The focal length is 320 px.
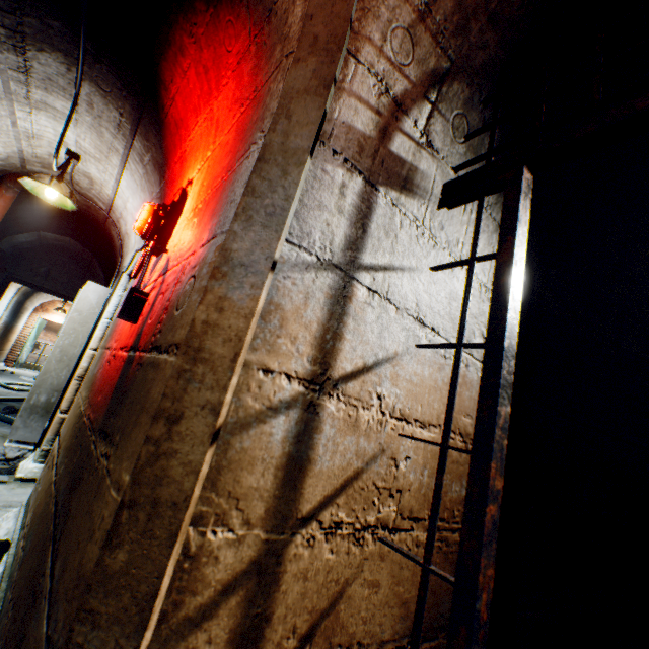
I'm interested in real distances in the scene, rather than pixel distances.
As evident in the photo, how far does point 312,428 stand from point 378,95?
1.06 metres

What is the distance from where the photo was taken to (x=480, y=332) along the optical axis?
1.42m

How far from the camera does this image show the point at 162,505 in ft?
2.10

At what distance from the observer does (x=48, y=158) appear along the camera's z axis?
3.49m

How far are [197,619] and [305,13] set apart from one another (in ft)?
5.33

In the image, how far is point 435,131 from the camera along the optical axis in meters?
1.24

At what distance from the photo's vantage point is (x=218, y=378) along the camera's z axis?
71 cm

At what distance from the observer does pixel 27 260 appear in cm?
619

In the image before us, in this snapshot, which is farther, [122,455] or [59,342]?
[59,342]

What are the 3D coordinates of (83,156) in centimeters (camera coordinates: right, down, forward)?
(-247, -172, 333)

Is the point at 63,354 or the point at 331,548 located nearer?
the point at 331,548

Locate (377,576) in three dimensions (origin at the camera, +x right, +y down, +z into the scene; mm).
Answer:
(156, 737, 949)

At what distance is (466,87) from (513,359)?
3.62ft

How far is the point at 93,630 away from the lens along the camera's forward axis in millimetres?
587

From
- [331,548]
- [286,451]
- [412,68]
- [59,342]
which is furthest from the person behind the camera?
[59,342]

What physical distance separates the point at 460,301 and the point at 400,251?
41cm

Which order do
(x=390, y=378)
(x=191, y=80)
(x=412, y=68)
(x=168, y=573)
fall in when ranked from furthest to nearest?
(x=191, y=80) → (x=412, y=68) → (x=390, y=378) → (x=168, y=573)

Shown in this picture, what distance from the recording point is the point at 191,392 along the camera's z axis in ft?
2.31

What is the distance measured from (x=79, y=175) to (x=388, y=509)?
4.64m

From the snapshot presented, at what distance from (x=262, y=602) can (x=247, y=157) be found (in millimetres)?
1167

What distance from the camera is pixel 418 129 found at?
118cm

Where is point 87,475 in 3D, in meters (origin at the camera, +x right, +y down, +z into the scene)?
(-0.74, 0.47, 1.01)

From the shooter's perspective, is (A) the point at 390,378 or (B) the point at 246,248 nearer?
(B) the point at 246,248
